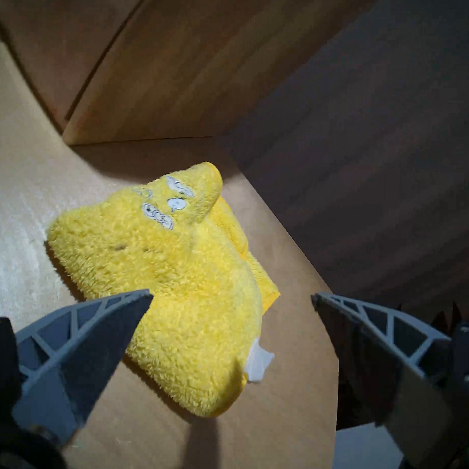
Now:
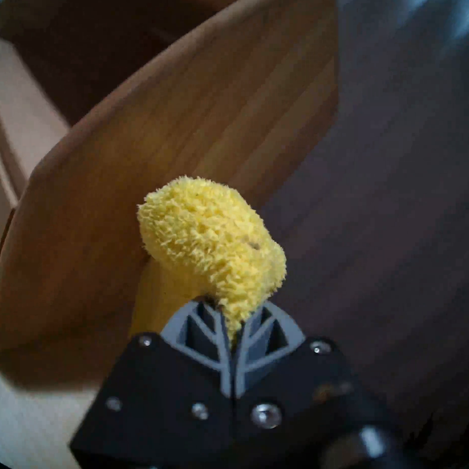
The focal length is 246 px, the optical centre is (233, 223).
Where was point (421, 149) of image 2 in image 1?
[441, 61]
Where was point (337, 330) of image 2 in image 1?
[328, 215]
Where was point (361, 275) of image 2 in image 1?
[360, 167]
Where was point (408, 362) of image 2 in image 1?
[385, 253]
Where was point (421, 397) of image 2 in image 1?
[390, 287]
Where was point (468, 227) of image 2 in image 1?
[467, 144]
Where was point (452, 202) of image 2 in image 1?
[458, 117]
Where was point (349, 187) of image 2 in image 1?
[369, 80]
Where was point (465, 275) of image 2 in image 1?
[453, 187]
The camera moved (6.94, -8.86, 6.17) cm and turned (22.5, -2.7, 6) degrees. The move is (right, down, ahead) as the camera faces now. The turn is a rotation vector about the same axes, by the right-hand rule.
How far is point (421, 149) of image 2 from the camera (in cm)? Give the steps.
Same point in image 1: (441, 61)
Lens distortion: too large to triangulate
Estimated depth ≈ 78.1 cm
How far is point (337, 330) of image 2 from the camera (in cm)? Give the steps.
Same point in image 1: (328, 215)
Lens distortion: too large to triangulate
Estimated depth ≈ 87.0 cm
